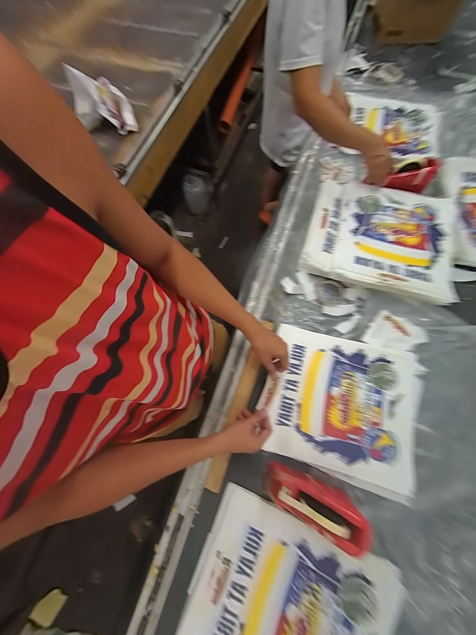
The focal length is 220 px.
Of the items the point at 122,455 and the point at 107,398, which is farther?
the point at 122,455

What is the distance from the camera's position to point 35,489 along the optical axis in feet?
0.858

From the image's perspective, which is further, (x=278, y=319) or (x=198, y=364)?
(x=278, y=319)

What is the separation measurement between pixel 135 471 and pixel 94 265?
36.5cm

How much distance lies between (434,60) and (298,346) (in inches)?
58.80

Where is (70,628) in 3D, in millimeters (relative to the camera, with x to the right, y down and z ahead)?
(-755, 1404, 1003)

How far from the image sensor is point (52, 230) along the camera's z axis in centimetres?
15.9

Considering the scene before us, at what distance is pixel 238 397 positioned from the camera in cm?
58.4

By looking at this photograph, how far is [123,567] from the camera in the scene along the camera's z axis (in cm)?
109.2

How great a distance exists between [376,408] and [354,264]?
1.350 feet

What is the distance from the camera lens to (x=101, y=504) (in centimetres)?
35.2

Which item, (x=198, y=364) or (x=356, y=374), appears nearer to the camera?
(x=198, y=364)

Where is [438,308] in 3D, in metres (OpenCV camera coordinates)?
(0.588, -0.028, 0.652)

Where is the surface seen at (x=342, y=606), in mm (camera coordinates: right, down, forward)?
(220, 610, 469)

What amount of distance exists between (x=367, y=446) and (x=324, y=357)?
0.235 metres

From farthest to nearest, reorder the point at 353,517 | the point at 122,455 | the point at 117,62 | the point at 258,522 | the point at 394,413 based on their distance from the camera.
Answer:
the point at 117,62 → the point at 394,413 → the point at 258,522 → the point at 353,517 → the point at 122,455

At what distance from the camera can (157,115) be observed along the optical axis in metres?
0.969

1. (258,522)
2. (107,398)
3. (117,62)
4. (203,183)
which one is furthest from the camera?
(203,183)

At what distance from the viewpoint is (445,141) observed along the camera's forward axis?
33.85 inches

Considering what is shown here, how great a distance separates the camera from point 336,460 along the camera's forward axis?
1.775ft

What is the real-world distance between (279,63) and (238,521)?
126.1 centimetres

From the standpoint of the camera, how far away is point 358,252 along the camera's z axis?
689mm

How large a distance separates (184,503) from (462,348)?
841mm
